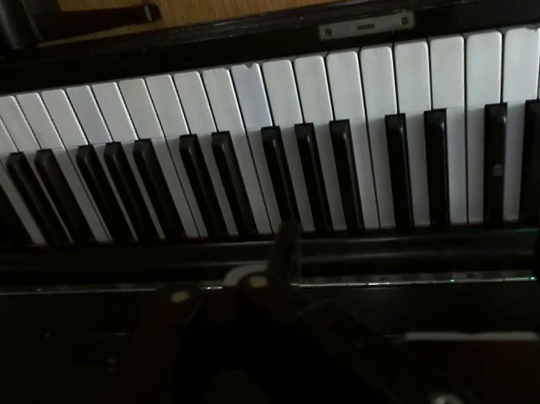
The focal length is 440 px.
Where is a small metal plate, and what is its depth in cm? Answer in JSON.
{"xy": [395, 22], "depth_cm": 30.6}
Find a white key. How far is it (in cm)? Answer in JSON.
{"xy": [482, 43], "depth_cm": 28.5}
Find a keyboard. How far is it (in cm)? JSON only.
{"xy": [432, 109], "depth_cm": 31.1}
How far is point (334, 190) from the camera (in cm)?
35.1
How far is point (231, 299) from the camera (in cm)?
11.4
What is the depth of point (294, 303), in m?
0.105
